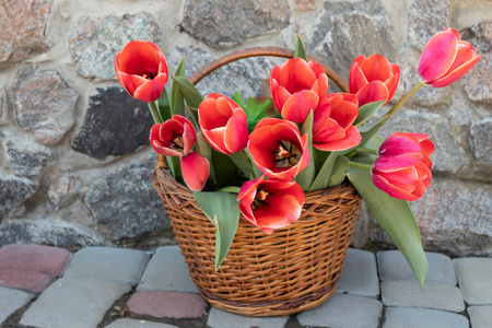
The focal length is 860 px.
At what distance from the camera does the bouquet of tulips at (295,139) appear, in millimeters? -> 873 mm
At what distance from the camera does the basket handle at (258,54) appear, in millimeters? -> 1028 mm
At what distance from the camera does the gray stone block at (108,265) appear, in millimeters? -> 1179 mm
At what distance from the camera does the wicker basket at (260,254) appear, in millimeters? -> 977 mm
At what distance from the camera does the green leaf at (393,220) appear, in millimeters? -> 970 mm
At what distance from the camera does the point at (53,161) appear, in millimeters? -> 1233 mm
